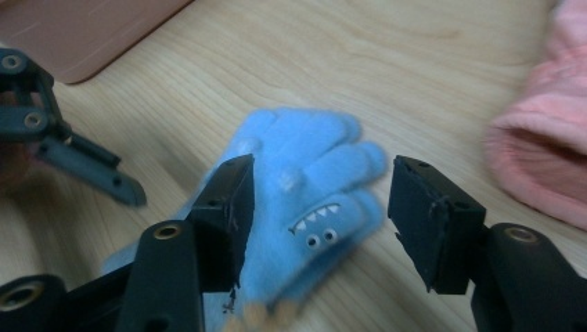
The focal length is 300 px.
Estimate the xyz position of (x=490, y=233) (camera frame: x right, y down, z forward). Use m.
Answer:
(0.045, 0.015, 0.067)

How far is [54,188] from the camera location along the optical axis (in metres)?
0.205

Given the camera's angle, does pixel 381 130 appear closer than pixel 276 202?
No

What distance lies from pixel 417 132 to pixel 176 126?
15.3cm

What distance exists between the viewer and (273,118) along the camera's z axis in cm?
17.8

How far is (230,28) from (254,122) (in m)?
0.115

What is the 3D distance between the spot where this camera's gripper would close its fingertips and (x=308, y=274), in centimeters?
4.5

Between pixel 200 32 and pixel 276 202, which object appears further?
pixel 200 32

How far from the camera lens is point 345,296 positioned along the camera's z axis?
0.429 ft

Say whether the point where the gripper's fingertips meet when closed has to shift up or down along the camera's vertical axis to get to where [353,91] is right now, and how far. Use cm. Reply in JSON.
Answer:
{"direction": "up", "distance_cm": 5.1}

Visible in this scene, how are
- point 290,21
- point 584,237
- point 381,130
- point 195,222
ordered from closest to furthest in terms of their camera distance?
1. point 195,222
2. point 584,237
3. point 381,130
4. point 290,21

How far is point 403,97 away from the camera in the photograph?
173 mm

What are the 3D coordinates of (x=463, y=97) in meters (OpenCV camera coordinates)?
(0.093, -0.037, 0.164)

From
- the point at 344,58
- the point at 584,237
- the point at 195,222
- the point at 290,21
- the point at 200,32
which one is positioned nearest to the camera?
the point at 195,222

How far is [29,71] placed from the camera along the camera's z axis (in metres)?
0.118

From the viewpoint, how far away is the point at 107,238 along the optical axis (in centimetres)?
17.5

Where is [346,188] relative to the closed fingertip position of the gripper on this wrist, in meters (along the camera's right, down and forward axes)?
(0.017, 0.005, 0.033)

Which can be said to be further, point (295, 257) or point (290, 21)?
point (290, 21)

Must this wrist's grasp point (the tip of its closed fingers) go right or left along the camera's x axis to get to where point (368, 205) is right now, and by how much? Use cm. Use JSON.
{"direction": "right", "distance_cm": 2.7}

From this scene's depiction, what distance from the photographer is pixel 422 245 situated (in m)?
0.080

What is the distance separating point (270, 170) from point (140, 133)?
11.3 cm

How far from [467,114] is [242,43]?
164mm

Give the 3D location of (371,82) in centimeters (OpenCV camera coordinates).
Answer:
(4.8, -5.1, 18.4)

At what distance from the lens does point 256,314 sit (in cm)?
12.4

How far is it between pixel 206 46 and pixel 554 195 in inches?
9.35

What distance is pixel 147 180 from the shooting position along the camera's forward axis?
0.620 feet

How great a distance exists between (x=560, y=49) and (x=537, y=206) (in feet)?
0.232
